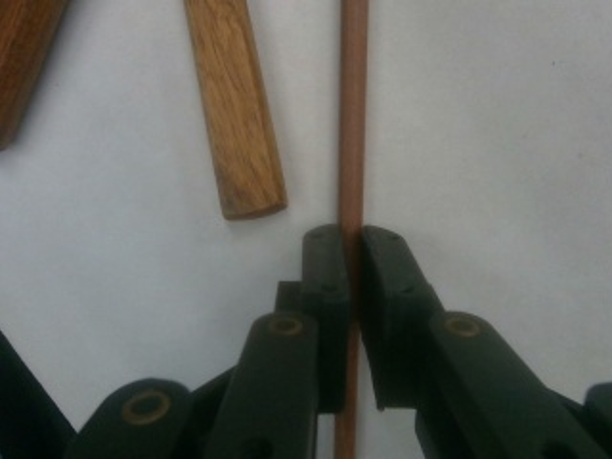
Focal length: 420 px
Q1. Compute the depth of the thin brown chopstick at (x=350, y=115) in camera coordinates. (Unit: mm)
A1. 105 millimetres

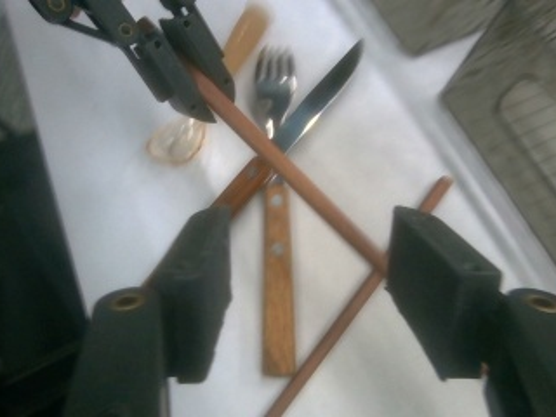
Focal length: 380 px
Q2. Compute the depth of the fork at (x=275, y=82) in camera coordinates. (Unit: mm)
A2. 223 millimetres

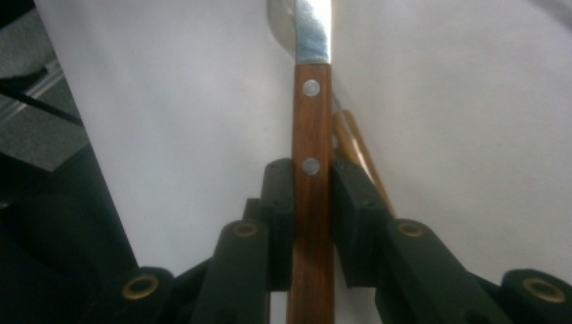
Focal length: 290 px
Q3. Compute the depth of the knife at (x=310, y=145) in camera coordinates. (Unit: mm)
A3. 93 millimetres

